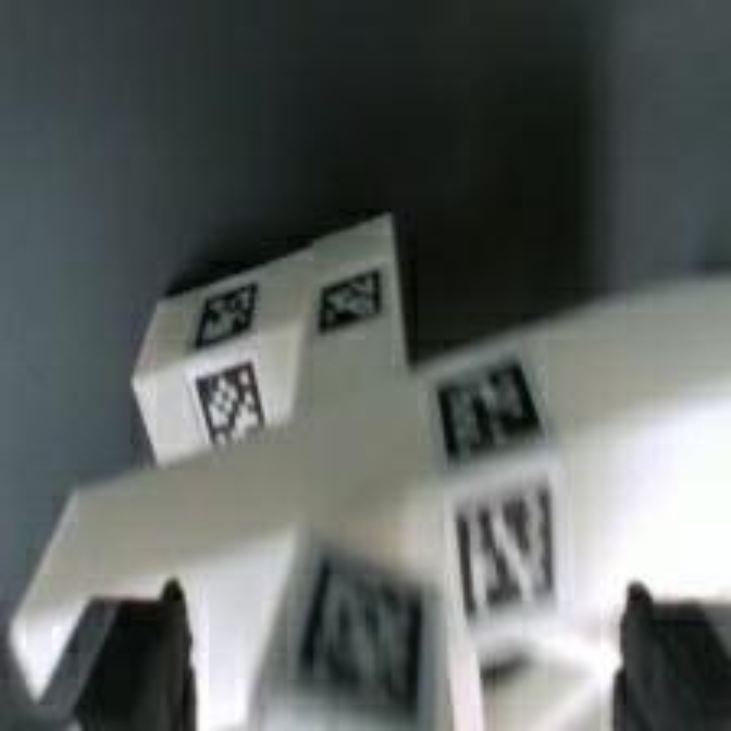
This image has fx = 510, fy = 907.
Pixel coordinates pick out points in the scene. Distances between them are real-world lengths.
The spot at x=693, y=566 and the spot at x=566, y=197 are 100 mm apart.
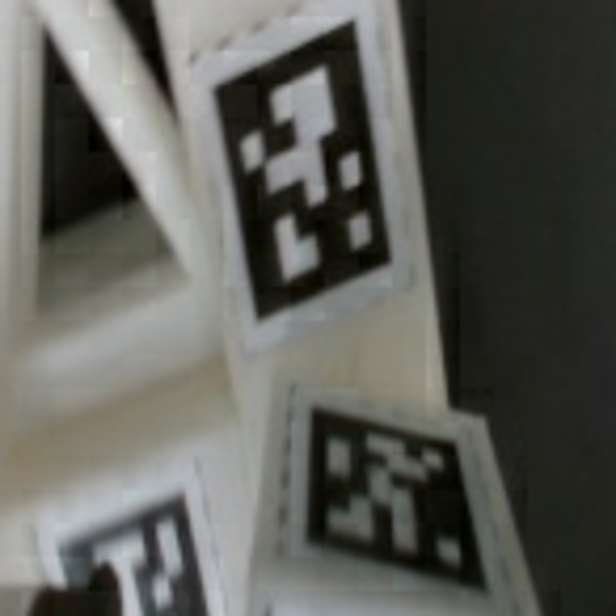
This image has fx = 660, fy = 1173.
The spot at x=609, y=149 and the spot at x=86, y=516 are 158 mm apart.
